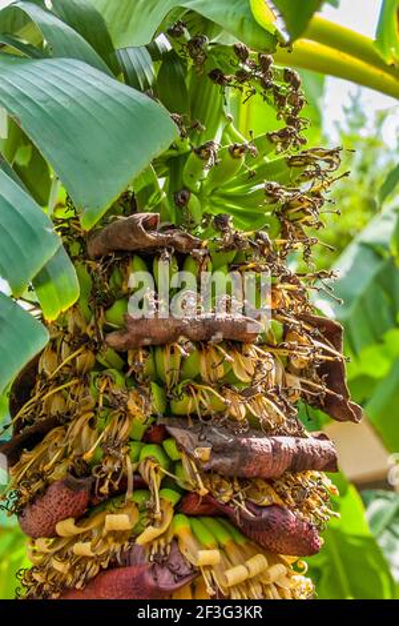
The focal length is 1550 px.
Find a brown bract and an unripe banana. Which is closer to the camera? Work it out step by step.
Brown bract: at (253, 452), depth ≈ 165.3 cm
Unripe banana: at (267, 175), depth ≈ 183.4 cm
Comparison: 165.3 < 183.4
Closer: brown bract
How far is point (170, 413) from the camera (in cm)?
173.0
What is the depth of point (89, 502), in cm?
169.8
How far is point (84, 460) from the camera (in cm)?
168.2
